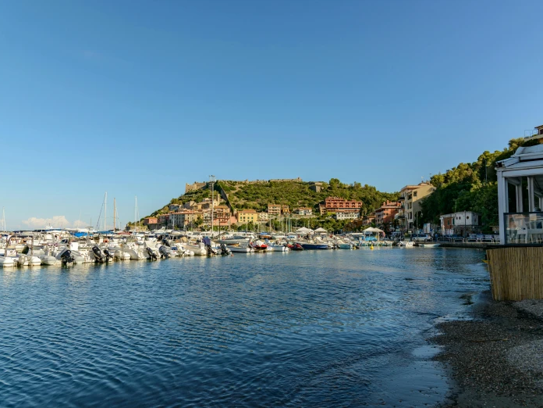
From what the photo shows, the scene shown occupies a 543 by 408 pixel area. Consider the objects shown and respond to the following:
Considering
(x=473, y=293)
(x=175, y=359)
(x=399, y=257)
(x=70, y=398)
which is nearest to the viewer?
(x=70, y=398)

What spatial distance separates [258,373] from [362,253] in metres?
60.4

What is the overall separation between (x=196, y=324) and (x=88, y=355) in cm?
492

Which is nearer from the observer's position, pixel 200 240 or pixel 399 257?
pixel 399 257

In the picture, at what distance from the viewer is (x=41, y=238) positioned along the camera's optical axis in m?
75.3

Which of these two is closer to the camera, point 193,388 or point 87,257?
point 193,388

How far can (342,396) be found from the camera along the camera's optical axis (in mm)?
9048

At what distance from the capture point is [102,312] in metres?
19.4

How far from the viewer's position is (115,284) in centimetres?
2960

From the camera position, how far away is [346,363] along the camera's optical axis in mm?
11424

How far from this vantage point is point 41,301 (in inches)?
870

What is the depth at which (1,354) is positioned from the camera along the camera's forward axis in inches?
498

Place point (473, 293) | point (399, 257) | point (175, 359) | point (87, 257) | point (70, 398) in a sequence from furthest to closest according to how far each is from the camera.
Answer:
1. point (399, 257)
2. point (87, 257)
3. point (473, 293)
4. point (175, 359)
5. point (70, 398)

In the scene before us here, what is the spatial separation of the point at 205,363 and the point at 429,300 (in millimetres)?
14145

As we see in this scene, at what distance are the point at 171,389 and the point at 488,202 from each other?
79.5 metres

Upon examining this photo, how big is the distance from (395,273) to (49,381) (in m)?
30.2

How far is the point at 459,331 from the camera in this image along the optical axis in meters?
13.7

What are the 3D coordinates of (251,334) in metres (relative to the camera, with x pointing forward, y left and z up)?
(14.82, 0.72, -4.73)

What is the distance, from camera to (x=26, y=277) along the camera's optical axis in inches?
1304

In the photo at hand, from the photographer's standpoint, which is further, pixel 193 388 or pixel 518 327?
pixel 518 327

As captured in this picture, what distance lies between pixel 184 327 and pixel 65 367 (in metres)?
5.46

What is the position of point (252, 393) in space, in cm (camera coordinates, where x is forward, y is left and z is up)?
(939, 44, -434)

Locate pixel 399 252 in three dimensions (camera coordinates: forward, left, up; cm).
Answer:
(6866, -2147, -819)
